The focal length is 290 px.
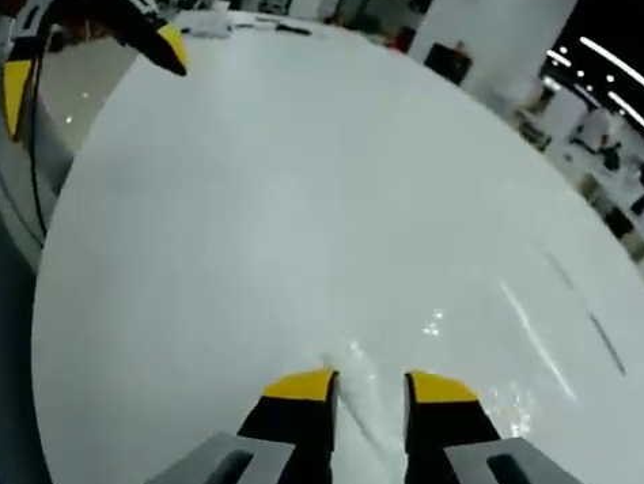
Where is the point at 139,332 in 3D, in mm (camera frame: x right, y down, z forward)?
(-155, 75, 197)

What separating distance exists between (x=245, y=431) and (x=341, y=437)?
132 mm

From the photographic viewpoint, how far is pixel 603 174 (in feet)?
4.552

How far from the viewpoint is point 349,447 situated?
161mm

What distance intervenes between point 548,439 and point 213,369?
0.976 ft

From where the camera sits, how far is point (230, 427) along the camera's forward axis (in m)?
0.159

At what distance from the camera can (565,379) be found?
0.210m

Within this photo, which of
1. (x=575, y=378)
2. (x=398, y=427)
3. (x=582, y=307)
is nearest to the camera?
(x=398, y=427)

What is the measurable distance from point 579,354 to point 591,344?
1.98 inches

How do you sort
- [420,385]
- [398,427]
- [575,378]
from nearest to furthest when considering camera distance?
[420,385], [398,427], [575,378]

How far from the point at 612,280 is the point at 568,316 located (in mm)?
333

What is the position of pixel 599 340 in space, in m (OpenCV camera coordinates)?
(0.407, 0.159, 0.261)

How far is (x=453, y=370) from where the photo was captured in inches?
8.74

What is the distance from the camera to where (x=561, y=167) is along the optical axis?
1.624 meters

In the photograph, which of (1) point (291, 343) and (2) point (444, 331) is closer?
(1) point (291, 343)

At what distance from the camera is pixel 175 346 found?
0.652 feet

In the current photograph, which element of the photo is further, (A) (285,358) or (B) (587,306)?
(B) (587,306)

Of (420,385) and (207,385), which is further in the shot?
(207,385)

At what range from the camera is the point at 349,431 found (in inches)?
6.72

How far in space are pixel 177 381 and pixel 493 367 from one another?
278mm

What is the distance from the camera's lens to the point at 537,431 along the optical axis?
16.3 centimetres

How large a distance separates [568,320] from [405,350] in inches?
11.26

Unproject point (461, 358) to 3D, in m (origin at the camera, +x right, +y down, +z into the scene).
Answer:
(0.128, 0.113, 0.234)
